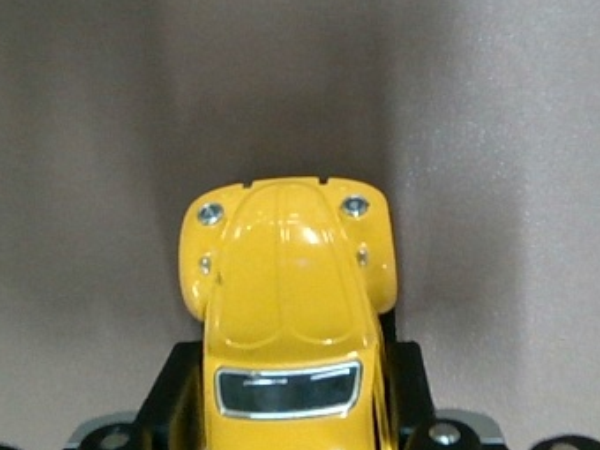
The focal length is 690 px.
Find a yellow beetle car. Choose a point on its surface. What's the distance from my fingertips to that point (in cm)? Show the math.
Where the fingertips would meet: pixel (298, 375), depth ~ 16.4 cm
Yellow beetle car: pixel (286, 260), depth ~ 14.1 cm
Forward = object depth - fingertip depth = 14.1 - 16.4 = -2.3 cm
Right of the fingertips ~ -0.1 cm
Down from the fingertips ~ -3.2 cm
Total distance = sqrt(forward**2 + right**2 + down**2) = sqrt((-2.3)**2 + (-0.1)**2 + (-3.2)**2) = 3.9 cm
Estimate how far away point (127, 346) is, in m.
0.167
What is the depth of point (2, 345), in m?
0.167
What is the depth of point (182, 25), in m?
0.155
